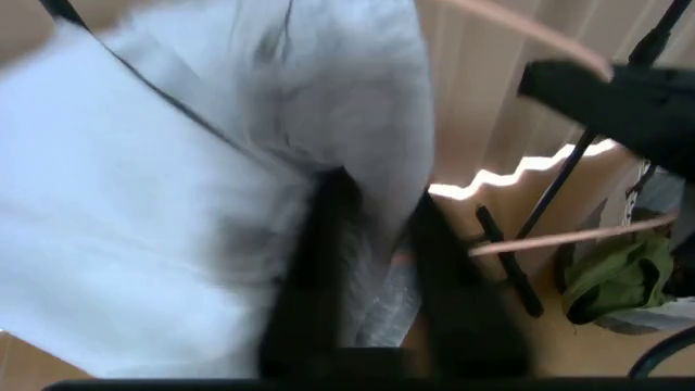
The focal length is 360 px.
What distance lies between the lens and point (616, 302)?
768 mm

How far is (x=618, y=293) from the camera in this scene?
762 millimetres

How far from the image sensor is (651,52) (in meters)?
0.468

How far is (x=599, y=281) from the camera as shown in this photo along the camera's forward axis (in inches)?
30.48
